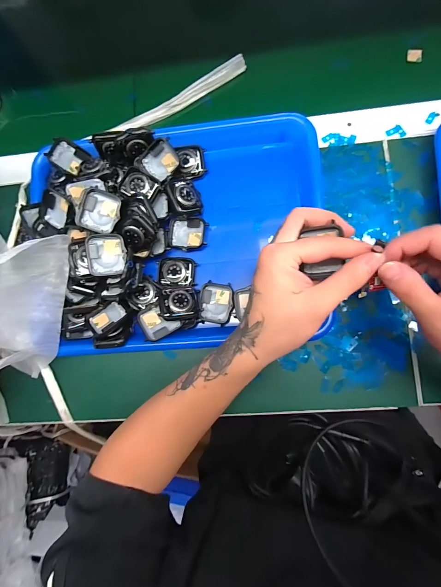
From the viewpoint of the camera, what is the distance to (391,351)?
0.988 ft

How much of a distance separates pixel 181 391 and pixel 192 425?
0.04 meters

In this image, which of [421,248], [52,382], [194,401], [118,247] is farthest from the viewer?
[52,382]

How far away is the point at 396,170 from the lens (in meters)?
0.32

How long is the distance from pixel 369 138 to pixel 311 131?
0.08 meters

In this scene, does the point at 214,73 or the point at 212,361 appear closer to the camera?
the point at 212,361

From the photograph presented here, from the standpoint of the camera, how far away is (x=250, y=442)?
16.28 inches

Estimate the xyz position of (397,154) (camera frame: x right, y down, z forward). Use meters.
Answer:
(0.204, -0.161, 0.323)

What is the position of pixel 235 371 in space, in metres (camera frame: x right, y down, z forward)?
(0.012, 0.064, 0.230)

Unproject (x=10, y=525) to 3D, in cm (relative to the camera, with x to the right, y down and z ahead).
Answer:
(-55.1, 60.9, 73.5)

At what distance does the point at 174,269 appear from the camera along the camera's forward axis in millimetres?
320

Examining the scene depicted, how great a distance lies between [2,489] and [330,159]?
41.25 inches

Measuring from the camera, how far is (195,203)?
1.054 ft

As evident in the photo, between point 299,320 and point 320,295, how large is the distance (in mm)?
24

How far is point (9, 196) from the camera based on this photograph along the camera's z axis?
0.38 m

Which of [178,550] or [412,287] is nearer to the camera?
[412,287]

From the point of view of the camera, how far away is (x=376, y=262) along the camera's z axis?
205mm

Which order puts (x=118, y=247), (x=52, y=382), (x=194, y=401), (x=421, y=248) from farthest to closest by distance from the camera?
(x=52, y=382), (x=118, y=247), (x=194, y=401), (x=421, y=248)

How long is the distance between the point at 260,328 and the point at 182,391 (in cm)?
9.4

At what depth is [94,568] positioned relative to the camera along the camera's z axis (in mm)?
222

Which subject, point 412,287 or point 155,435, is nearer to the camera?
point 412,287

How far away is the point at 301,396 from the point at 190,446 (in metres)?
0.13

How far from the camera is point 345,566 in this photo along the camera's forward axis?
0.25m
